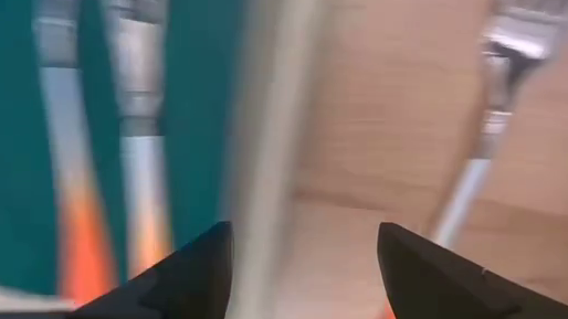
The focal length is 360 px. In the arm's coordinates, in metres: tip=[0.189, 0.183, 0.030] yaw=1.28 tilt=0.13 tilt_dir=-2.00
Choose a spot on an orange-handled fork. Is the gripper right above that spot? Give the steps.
Orange-handled fork: pixel (477, 142)
Going straight down, the gripper lands at: (314, 184)
Gap right in the picture ≈ 0.061 m
Gap up in the picture ≈ 0.019 m
Picture right, in the arm's axes = (cos(yaw), sin(yaw)) = (cos(1.28), sin(1.28)) = (0.287, 0.958)
Picture up, in the arm's axes = (-sin(yaw), cos(yaw)) = (-0.958, 0.287)
Move = gap right * picture right + gap up * picture up = 0.061 * (0.287, 0.958) + 0.019 * (-0.958, 0.287) = (-0.001, 0.064) m
New position = tip + move = (0.189, 0.183) + (-0.001, 0.064) = (0.188, 0.247) m
Distance to move = sqrt((-0.001)^2 + 0.064^2) = 0.064 m
Lined up (within 0.02 m)? 0.064 >= 0.02, so no
